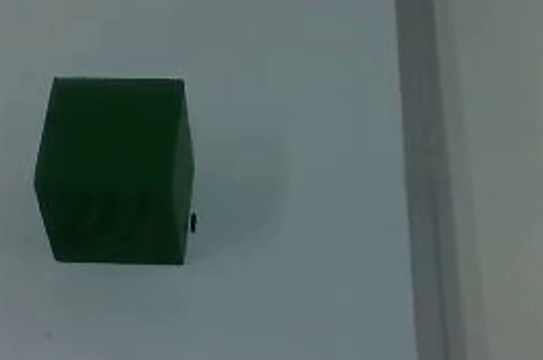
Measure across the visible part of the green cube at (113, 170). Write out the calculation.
Actual span: about 6.8 cm
Edges: (113, 79), (113, 263)
Apparent span = 263 - 79 = 184 px
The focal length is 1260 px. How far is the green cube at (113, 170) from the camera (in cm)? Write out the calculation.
Depth = focal length * actual span / apparent span = 1260 * 6.8 / 184 = 46.6 cm
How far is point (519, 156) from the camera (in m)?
0.49
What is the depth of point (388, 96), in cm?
51.4
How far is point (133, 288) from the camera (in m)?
0.46
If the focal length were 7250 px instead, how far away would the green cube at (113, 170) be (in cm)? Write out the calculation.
Depth = focal length * actual span / apparent span = 7250 * 6.8 / 184 = 267.9 cm
